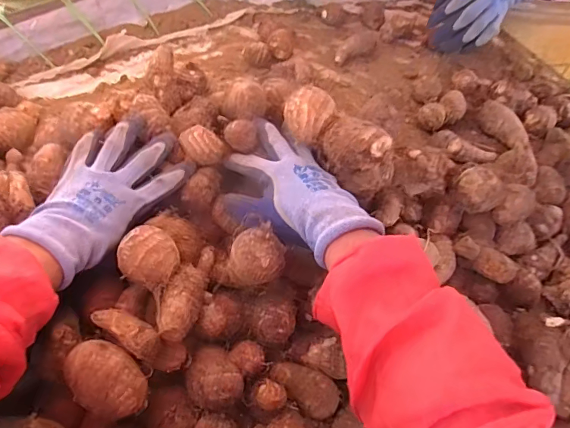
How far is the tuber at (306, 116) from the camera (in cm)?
42.5
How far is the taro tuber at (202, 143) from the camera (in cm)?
46.4
